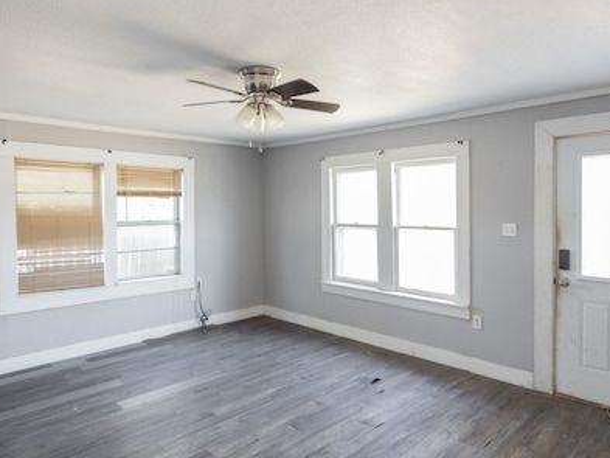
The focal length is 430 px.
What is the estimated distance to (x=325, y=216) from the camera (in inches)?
207

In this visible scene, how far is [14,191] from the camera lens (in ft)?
13.6

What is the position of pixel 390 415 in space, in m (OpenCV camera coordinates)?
(0.64, 1.38, 3.19)

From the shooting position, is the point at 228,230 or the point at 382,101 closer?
the point at 382,101

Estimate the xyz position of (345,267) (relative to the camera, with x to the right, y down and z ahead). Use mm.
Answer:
(507, 470, 5232)

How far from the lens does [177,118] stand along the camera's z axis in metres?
4.23

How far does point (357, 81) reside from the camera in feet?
9.76

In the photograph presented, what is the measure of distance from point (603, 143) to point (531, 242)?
0.93m

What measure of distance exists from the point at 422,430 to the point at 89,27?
124 inches

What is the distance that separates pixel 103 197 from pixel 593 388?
192 inches

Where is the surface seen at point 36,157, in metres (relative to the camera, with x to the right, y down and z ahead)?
(-2.59, -0.70, 4.23)

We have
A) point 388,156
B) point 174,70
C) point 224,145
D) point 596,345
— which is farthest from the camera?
point 224,145

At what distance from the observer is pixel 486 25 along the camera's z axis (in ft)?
6.65

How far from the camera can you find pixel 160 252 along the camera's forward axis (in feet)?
17.1

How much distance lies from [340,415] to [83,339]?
9.64 feet

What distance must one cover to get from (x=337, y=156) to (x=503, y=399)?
3052 millimetres

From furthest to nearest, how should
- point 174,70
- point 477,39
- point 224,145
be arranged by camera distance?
point 224,145
point 174,70
point 477,39

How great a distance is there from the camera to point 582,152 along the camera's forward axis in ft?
10.5

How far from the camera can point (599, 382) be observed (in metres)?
3.20

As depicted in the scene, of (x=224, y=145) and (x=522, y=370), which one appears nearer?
(x=522, y=370)

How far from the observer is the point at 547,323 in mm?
3428

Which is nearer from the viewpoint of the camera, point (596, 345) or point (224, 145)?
point (596, 345)

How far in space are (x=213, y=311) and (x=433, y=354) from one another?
2838 millimetres
